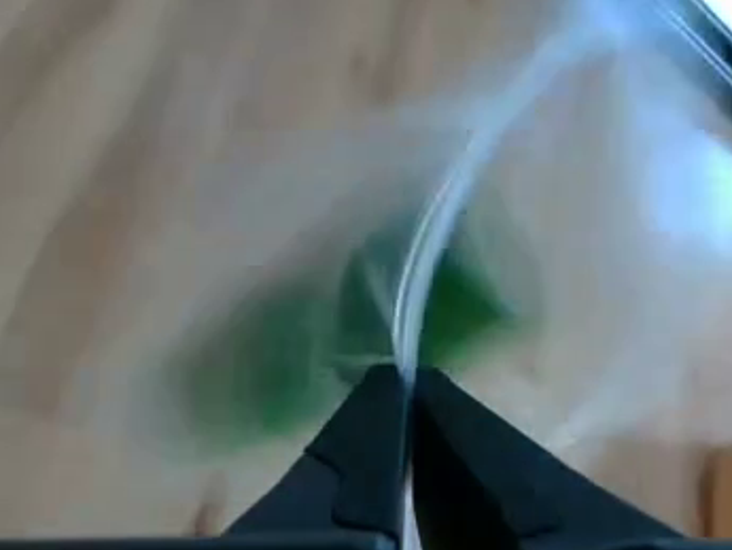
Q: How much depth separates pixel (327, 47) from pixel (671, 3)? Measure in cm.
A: Approximately 23.5 cm.
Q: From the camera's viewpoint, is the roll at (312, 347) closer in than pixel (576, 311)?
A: Yes.
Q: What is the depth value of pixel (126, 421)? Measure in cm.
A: Approximately 24.7 cm.
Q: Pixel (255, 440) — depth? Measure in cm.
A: Approximately 27.5 cm.
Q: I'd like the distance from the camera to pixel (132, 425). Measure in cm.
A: Approximately 24.8 cm.
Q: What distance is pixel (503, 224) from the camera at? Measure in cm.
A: Approximately 40.3 cm.
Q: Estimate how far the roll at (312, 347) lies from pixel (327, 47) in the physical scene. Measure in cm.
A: Approximately 16.0 cm.
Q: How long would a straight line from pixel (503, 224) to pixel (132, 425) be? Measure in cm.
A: Approximately 24.2 cm.
